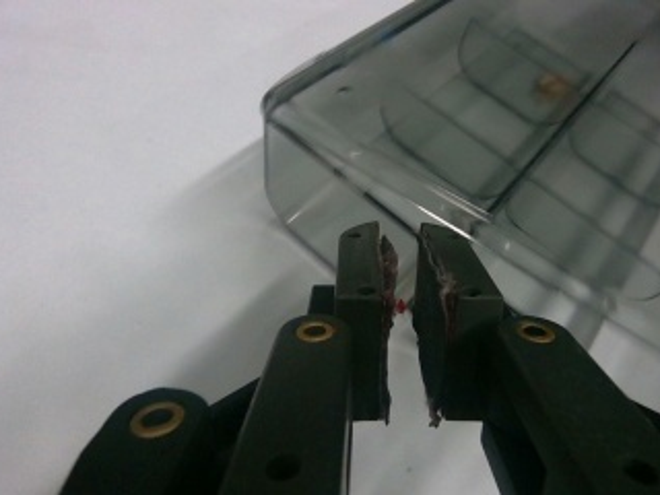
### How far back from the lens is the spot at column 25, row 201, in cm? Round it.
around 15 centimetres

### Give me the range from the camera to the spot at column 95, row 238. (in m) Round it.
around 0.14 metres

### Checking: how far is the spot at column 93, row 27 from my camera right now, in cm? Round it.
around 19 centimetres

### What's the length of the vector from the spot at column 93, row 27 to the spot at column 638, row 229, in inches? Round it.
around 9 inches

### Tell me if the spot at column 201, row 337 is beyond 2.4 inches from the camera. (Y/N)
Y

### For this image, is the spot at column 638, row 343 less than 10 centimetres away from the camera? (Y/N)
N

